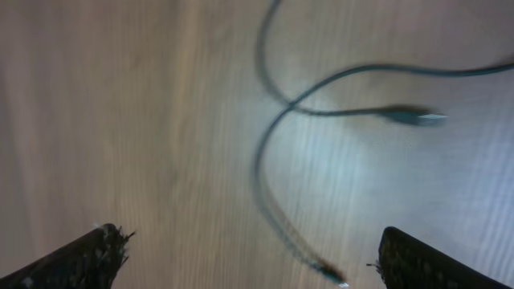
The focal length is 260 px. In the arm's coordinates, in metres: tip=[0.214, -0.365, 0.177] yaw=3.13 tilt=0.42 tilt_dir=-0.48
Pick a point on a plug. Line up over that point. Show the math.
Plug: pixel (407, 115)
Spot straight below the gripper: (324, 138)
Gap right in the image ≈ 0.070 m
Gap up in the image ≈ 0.028 m
Image right, in the arm's axes = (cos(yaw), sin(yaw)) = (cos(3.13), sin(3.13)) = (-1.000, 0.012)
Image up, in the arm's axes = (-sin(yaw), cos(yaw)) = (-0.012, -1.000)
Move = gap right × image right + gap up × image up = 0.070 × (-1.000, 0.012) + 0.028 × (-0.012, -1.000) = (-0.070, -0.027) m
New position = tip + move = (0.214, -0.365) + (-0.070, -0.027) = (0.144, -0.392) m
Distance to move = √((-0.070)² + (-0.027)²) = 0.075 m
Lined up before the move (within 0.02 m)? 0.075 ≥ 0.02, so no
